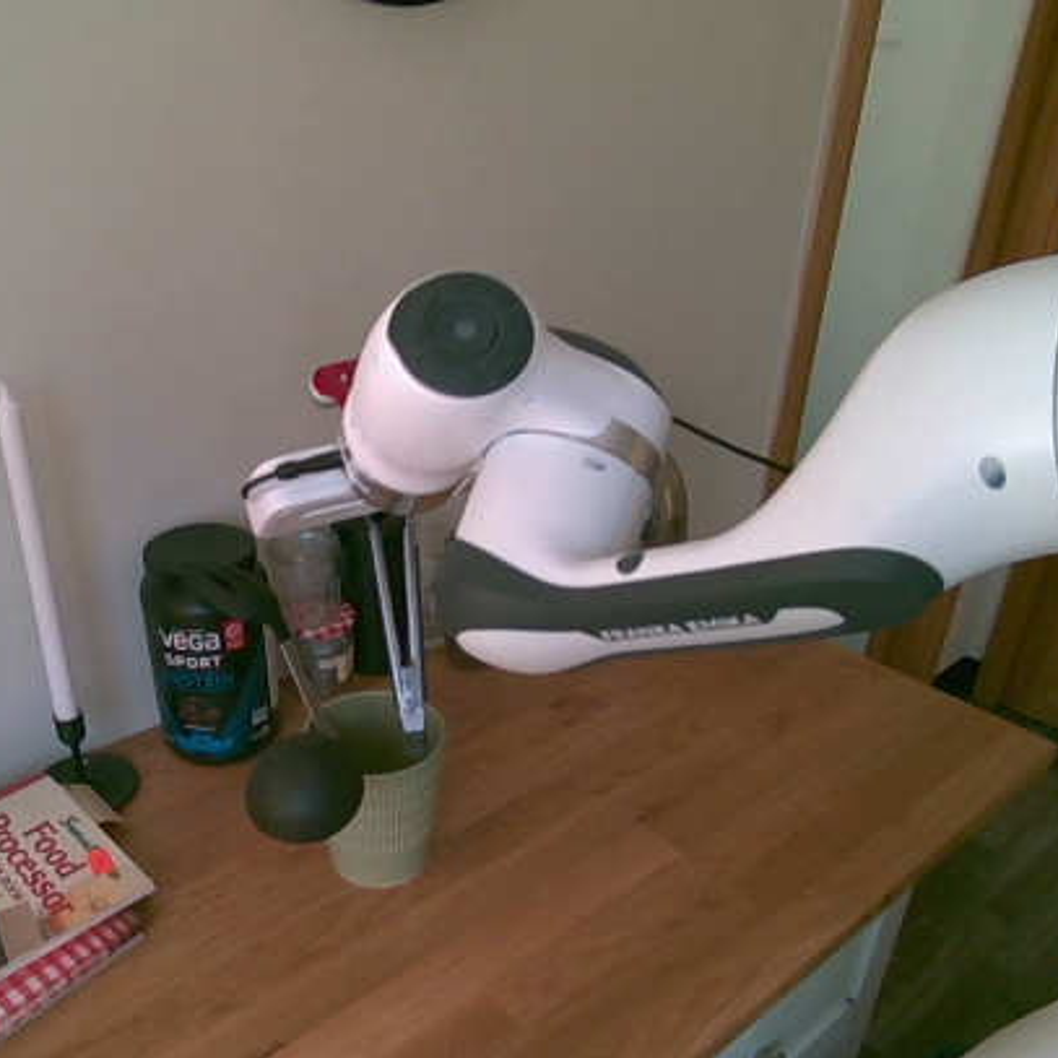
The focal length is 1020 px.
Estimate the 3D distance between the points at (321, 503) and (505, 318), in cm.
20.3
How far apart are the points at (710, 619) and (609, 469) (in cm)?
10.7
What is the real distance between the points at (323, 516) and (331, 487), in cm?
4.4
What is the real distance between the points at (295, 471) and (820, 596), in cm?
33.0
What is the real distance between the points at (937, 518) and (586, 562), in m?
0.163
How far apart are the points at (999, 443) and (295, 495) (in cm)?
39.8
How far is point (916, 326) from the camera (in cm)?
40.5
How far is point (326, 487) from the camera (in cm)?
66.0
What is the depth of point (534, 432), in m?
0.537
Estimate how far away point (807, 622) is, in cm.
46.1
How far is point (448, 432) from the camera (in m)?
0.506
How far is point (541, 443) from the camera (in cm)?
53.8
